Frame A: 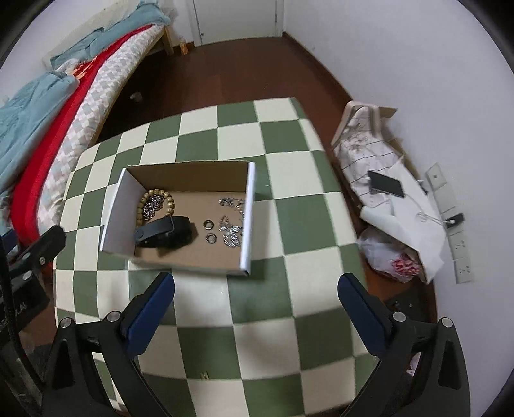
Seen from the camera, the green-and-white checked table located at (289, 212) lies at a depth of 27 centimeters.
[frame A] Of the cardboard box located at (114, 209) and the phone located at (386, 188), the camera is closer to the cardboard box.
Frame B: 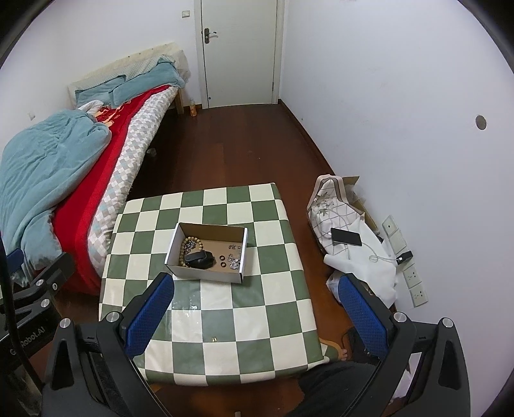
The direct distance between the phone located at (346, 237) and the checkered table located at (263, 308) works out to 57 centimeters.
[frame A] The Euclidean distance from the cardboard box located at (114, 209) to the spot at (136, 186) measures 6 centimeters.
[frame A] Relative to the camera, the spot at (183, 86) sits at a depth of 111 centimeters.
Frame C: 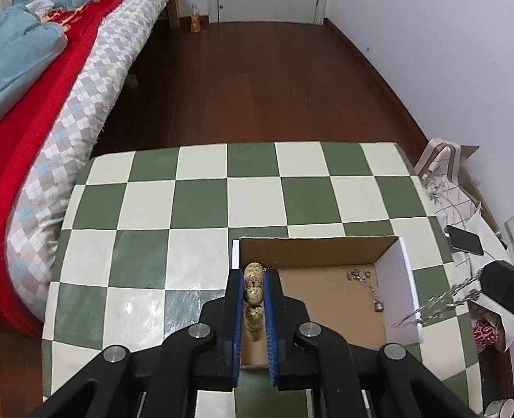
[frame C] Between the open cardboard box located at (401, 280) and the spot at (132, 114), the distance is 126 centimeters.
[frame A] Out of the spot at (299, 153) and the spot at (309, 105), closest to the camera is the spot at (299, 153).
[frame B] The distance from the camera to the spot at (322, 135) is 134 centimeters.
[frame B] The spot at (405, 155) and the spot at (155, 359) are 109 centimeters apart.
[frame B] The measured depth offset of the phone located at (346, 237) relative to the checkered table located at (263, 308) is 40 centimeters.
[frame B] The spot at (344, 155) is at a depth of 112 centimeters.
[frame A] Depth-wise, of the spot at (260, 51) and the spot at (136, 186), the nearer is the spot at (136, 186).
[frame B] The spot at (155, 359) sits 33 centimeters from the camera.
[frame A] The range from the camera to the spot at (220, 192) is 28 centimeters.
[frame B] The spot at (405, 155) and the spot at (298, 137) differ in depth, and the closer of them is the spot at (405, 155).
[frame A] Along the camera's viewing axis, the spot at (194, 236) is 26 centimeters out.
